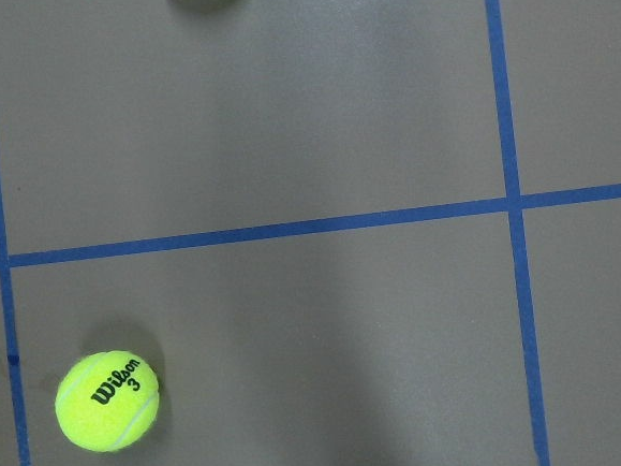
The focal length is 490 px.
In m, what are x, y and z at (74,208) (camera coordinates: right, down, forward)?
(-0.187, -0.019, 0.397)

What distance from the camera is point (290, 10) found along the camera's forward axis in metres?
0.37

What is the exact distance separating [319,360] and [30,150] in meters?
0.28

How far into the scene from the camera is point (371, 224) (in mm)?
370

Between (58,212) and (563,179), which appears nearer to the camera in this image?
(563,179)

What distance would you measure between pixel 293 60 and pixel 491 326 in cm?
24.8

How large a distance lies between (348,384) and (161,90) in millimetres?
268

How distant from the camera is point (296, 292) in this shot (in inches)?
14.90

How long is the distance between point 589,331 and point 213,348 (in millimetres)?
279

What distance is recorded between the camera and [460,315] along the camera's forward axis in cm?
36.5

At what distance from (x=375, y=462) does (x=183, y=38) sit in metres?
0.36

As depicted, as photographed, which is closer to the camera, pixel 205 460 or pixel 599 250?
pixel 599 250

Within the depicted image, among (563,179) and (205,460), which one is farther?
(205,460)

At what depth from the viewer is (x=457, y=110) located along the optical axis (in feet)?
1.18

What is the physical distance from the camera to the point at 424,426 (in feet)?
1.22

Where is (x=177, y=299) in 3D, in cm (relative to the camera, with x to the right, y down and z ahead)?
(-10.4, 5.1, 38.9)

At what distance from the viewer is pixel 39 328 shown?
1.326 ft

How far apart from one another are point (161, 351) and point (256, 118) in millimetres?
196

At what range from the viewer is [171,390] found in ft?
1.29

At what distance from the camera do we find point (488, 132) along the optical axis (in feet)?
1.18

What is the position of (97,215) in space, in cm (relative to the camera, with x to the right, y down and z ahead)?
(-16.9, -1.4, 39.5)
